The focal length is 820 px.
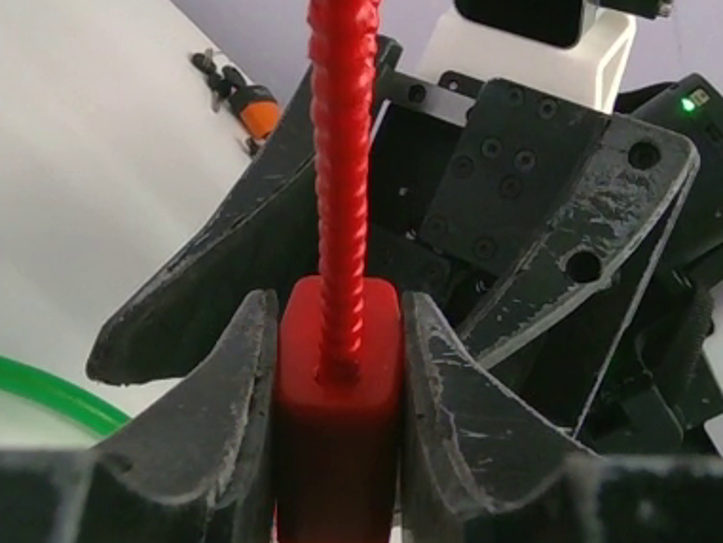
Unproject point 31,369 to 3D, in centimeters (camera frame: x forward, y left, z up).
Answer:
(33.7, 13.6, -4.0)

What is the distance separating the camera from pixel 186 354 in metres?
0.190

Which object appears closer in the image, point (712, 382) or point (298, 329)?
point (298, 329)

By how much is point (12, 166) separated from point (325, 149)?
39.0cm

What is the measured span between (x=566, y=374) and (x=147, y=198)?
0.352 meters

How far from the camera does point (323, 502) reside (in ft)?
0.378

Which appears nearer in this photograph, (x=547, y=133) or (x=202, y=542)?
(x=202, y=542)

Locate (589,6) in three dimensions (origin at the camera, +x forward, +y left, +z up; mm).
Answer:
(218, -62, 73)

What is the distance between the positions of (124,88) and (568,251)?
45.1 centimetres

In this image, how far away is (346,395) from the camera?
10.9 centimetres

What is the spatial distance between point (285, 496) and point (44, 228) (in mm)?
341

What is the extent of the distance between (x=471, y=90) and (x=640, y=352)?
134 mm

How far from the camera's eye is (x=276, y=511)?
0.117m

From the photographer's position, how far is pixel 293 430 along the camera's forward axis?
0.359 feet

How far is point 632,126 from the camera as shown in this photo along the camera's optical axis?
197 millimetres

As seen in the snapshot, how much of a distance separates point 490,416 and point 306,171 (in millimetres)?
128

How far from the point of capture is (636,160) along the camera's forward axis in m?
0.195

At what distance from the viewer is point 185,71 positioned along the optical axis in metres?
0.648

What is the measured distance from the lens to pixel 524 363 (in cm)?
19.9

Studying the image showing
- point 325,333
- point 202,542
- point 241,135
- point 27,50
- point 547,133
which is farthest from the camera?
point 241,135

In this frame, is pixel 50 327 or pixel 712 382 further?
pixel 50 327

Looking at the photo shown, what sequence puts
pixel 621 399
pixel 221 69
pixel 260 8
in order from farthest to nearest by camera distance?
1. pixel 260 8
2. pixel 221 69
3. pixel 621 399

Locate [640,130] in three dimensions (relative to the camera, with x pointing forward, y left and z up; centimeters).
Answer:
(19.6, -6.8, 3.5)
